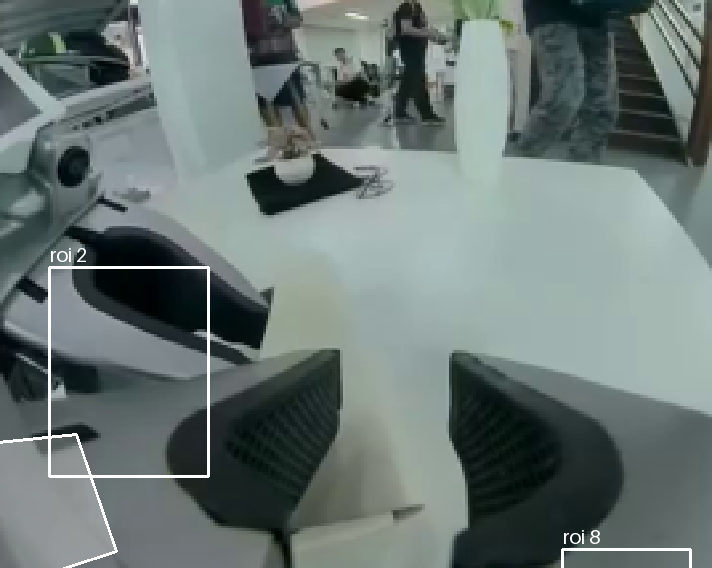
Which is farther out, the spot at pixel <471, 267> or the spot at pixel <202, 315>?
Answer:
The spot at pixel <471, 267>, by depth.
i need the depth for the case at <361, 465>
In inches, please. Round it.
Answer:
It's about 6 in away.
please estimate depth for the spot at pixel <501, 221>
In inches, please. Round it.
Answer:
Its depth is about 11 in.
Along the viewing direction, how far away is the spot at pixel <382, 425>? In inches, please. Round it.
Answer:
Looks like 6 in.
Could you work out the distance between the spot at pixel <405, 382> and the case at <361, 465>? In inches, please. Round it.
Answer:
About 2 in apart.
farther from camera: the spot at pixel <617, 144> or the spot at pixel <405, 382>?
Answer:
The spot at pixel <617, 144> is deeper.
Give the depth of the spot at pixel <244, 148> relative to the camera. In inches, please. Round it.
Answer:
I'd say 35 in.
